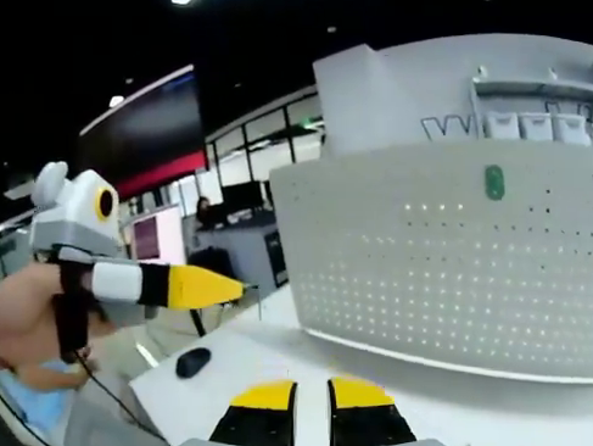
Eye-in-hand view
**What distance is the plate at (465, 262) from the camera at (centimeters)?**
~30.3 centimeters

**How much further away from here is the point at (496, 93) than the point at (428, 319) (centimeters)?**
~125.5 centimeters

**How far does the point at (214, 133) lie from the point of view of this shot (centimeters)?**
~496.3 centimeters

